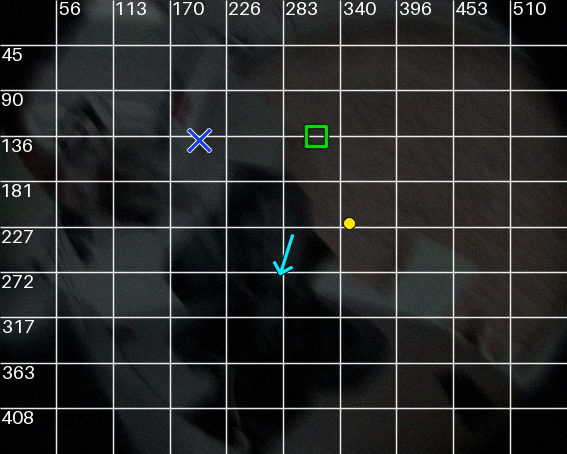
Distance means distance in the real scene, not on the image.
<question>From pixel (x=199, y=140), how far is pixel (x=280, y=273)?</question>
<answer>I get 58.0 centimeters.</answer>
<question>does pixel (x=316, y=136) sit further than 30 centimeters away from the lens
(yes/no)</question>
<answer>Yes</answer>
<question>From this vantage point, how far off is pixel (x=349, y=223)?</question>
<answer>63.3 centimeters.</answer>
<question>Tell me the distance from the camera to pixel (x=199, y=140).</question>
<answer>Roughly 40.9 centimeters.</answer>
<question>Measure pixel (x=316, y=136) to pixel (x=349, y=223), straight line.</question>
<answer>Approximately 53.3 centimeters.</answer>
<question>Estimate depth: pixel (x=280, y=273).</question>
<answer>8.3 centimeters or so.</answer>
